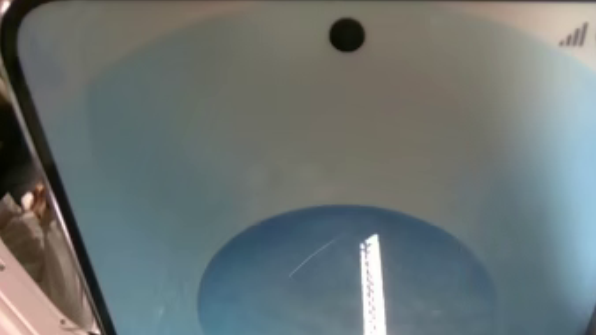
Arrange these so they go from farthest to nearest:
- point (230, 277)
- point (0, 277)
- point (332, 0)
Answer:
point (0, 277)
point (230, 277)
point (332, 0)

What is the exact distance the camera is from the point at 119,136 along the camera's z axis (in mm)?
65

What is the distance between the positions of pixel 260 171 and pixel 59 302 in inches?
21.14

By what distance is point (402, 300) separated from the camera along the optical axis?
0.074 m

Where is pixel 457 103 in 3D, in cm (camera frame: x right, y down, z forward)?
(1.7, -0.7, 5.9)

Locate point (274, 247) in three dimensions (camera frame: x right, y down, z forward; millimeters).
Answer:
(-3, 10, 72)

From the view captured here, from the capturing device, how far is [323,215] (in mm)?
69

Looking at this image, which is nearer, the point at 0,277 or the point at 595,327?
the point at 595,327

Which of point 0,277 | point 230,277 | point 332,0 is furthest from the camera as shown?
point 0,277

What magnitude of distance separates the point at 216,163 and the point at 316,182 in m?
0.012

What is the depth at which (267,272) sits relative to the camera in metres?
0.074

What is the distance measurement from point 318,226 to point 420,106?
0.020 metres

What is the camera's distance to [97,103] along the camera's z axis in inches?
2.50

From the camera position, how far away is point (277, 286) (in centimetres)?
7.5

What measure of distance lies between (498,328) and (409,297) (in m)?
0.013

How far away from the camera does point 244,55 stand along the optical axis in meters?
0.059

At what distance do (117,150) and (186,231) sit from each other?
0.043ft

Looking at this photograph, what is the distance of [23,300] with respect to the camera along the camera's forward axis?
1.659ft

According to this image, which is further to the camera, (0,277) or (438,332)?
(0,277)

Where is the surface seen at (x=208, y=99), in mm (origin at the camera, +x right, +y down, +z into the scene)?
(-9, -7, 62)

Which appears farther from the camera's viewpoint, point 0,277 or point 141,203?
point 0,277

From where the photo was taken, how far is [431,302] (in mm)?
74

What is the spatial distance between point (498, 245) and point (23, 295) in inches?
20.40
